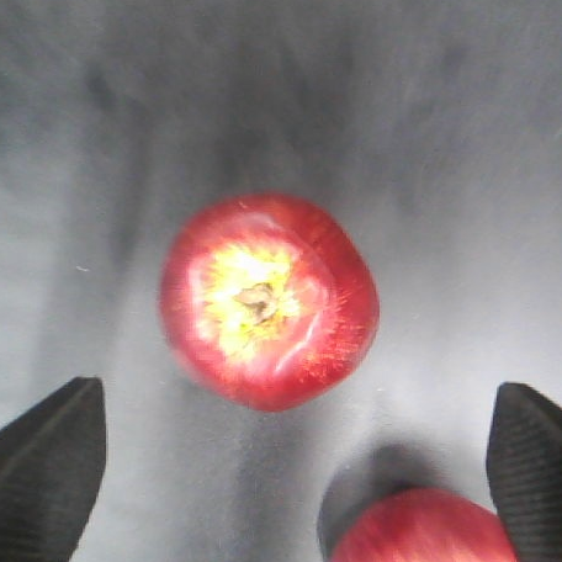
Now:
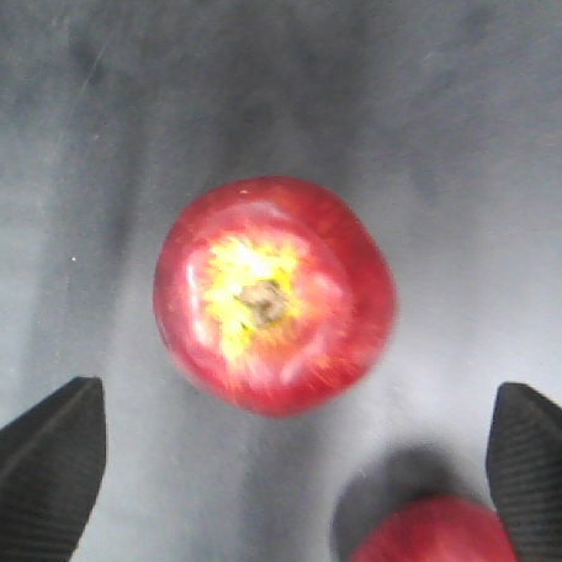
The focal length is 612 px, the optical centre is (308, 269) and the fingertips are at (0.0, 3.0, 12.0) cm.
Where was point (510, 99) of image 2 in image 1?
[483, 127]
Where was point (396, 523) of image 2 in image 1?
[378, 510]
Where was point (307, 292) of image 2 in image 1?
[298, 294]
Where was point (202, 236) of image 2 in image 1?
[205, 243]
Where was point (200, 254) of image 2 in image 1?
[203, 260]
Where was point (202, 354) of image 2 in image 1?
[203, 350]
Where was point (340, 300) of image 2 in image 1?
[328, 301]
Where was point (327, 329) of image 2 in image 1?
[316, 328]
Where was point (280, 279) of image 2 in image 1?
[275, 282]
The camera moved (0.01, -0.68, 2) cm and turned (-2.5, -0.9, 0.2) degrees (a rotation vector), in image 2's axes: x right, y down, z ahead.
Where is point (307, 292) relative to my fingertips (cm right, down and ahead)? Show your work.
Match in image 1: (298, 294)
Lens distortion: small
With the camera's turn undone = (298, 294) rotated by (2.5, 0.9, -0.2) degrees = (308, 267)
Disparity in y = 267 − 292 = -25 px
Pixels from centre = 267 − 269 = -2 px
Depth = (focal length × move down − pixels from centre × move ahead) ÷ disparity = (612 × (-0.68) − (-2) × 2) ÷ (-25) = (-416.16 − (-4)) ÷ (-25) = -412.16 ÷ (-25) = 16.5 cm
Right of the camera = (x − centre x) × depth ÷ focal length = (307 − 308) × 16.5 ÷ 612 = 0.0 cm
Down from the camera = (y − centre y) × depth ÷ focal length = (292 − 269) × 16.5 ÷ 612 = 0.6 cm
From the fingertips = (right, down, depth) − fingertips = (0.0, 0.6, 16.5) − (0.0, 3.0, 12.0) = (0.0, -2.4, 4.5) cm
Would closing now pinch that exact spot? no
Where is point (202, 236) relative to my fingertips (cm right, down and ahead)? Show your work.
Match in image 1: (205, 243)
Lens distortion: small
With the camera's turn undone = (205, 243) rotated by (2.5, 0.9, -0.2) degrees = (214, 217)
Disparity in y = 217 − 236 = -19 px
Pixels from centre = 217 − 269 = -52 px
Depth = (focal length × move down − pixels from centre × move ahead) ÷ disparity = (612 × (-0.68) − (-52) × 2) ÷ (-19) = (-416.16 − (-104)) ÷ (-19) = -312.16 ÷ (-19) = 16.4 cm
Right of the camera = (x − centre x) × depth ÷ focal length = (202 − 308) × 16.4 ÷ 612 = -2.8 cm
Down from the camera = (y − centre y) × depth ÷ focal length = (236 − 269) × 16.4 ÷ 612 = -0.9 cm
From the fingertips = (right, down, depth) − fingertips = (-2.8, -0.9, 16.4) − (0.0, 3.0, 12.0) = (-2.8, -3.9, 4.4) cm
Would closing now pinch that exact spot? no
